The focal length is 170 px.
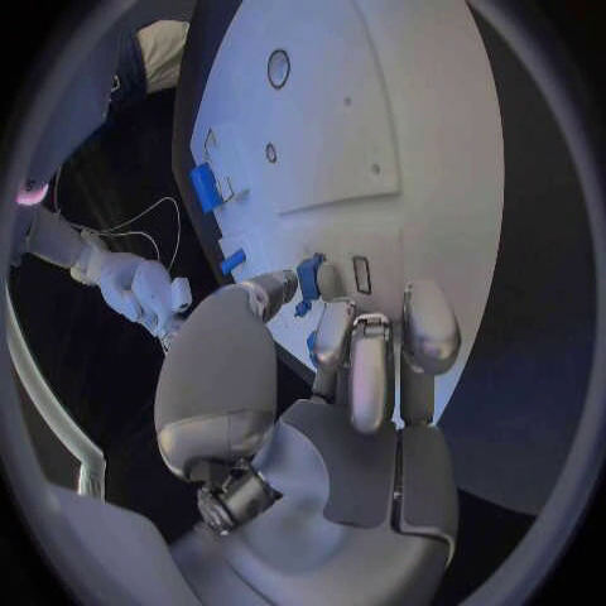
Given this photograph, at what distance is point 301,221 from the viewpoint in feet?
0.449

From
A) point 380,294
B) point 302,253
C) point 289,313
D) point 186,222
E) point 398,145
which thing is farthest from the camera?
point 186,222

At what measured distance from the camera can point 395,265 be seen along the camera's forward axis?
91 mm

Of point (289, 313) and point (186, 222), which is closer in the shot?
point (289, 313)

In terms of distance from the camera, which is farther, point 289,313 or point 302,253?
point 289,313

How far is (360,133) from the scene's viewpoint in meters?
0.066

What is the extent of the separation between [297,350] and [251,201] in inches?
8.65

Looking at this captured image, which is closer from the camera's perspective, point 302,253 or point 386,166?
point 386,166

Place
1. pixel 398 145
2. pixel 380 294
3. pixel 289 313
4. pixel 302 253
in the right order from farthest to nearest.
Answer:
pixel 289 313, pixel 302 253, pixel 380 294, pixel 398 145

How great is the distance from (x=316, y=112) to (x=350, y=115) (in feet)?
0.072

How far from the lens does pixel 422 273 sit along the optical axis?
0.086 meters

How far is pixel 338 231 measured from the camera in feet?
0.357

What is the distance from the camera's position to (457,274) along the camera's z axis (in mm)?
70

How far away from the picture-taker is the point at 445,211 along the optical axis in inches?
2.44

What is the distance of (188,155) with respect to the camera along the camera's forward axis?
0.930ft

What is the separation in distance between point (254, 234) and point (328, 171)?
5.40 inches

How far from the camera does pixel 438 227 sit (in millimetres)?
68

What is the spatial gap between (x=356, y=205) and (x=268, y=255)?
12.9 centimetres

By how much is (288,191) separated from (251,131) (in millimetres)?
56

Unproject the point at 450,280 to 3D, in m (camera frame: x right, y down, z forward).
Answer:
(0.081, -0.010, 0.075)

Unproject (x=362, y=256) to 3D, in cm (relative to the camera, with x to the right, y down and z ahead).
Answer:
(3.7, -2.4, 10.4)

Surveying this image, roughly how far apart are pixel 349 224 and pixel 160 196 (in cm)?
73.5

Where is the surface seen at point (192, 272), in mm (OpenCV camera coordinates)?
(-507, -111, 667)
